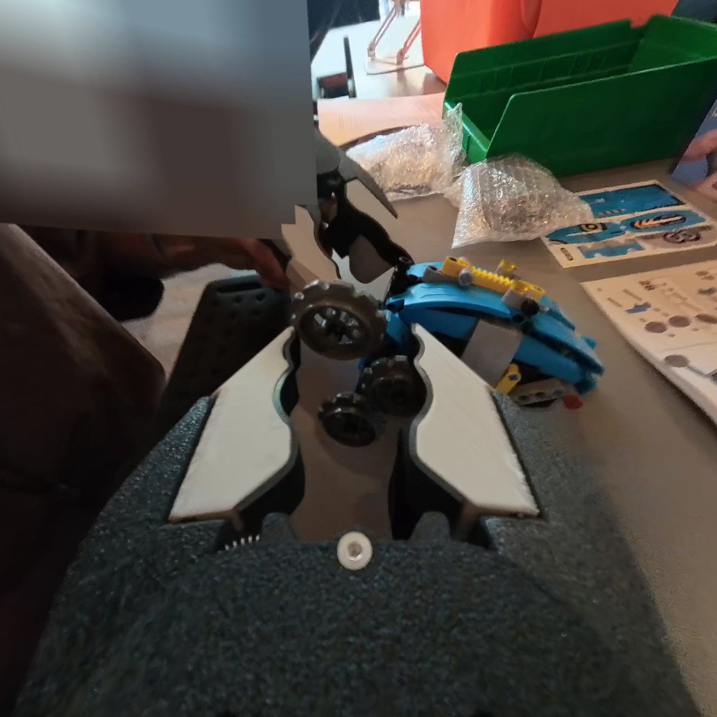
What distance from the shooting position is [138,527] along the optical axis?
59mm

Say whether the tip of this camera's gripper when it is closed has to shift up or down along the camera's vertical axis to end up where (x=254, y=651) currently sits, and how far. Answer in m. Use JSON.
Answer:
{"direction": "down", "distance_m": 0.055}

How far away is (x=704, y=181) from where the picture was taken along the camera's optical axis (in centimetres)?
33.4

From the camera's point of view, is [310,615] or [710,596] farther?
[710,596]

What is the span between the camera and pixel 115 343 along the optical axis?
0.873ft

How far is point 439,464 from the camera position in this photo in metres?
0.071

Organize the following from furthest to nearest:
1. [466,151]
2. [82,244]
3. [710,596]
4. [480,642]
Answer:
[466,151] > [82,244] > [710,596] > [480,642]

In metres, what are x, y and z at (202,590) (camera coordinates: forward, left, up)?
(0.047, 0.024, -0.036)

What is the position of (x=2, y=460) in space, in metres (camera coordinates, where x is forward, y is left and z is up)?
(0.172, 0.204, -0.059)

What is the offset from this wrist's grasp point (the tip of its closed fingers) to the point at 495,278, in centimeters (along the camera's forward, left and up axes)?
(0.7, -7.3, 2.7)

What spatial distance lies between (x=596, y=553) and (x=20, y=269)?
316 mm

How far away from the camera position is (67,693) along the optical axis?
40 mm

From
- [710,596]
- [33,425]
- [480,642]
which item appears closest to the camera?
[480,642]

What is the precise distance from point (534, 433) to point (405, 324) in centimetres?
9.1

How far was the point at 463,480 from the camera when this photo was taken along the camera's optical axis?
0.067 m

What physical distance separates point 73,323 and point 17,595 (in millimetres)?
173

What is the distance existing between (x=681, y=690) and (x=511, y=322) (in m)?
0.130

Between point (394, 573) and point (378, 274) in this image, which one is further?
point (378, 274)

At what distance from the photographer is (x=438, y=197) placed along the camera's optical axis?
411 millimetres

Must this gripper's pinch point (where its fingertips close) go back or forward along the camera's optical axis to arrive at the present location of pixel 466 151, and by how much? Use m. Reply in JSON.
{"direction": "forward", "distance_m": 0.265}

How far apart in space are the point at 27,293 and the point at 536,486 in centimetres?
29.9

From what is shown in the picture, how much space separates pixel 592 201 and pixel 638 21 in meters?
0.341

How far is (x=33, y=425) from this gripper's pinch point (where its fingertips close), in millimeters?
215

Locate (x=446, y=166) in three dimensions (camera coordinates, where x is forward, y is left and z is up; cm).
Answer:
(39.4, -11.5, 25.1)

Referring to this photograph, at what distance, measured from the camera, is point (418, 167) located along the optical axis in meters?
0.404

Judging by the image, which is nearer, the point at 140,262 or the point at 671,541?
the point at 671,541

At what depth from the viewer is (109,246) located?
29.6 centimetres
